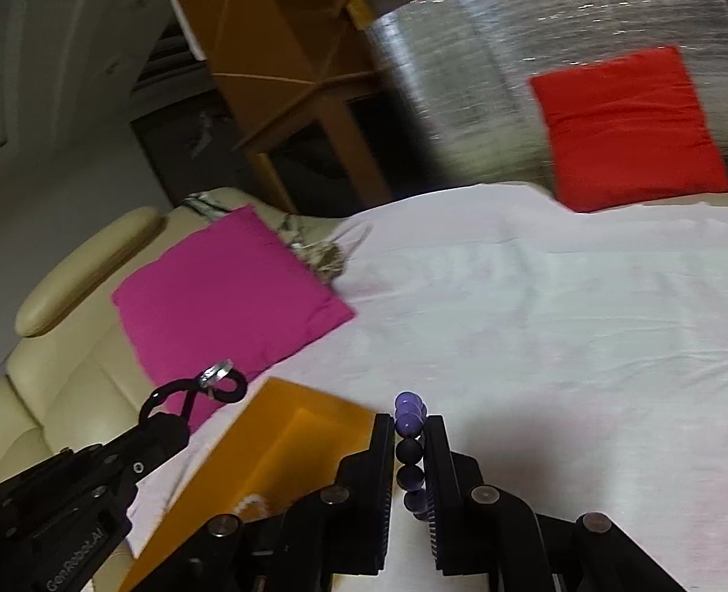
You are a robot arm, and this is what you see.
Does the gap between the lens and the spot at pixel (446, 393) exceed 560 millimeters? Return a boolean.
false
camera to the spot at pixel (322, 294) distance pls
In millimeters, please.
655 millimeters
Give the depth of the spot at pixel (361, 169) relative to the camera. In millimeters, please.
981 millimeters
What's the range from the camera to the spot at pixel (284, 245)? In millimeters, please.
728 millimeters
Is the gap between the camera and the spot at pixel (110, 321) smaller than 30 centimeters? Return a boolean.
false
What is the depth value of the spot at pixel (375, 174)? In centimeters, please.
98.1 centimeters
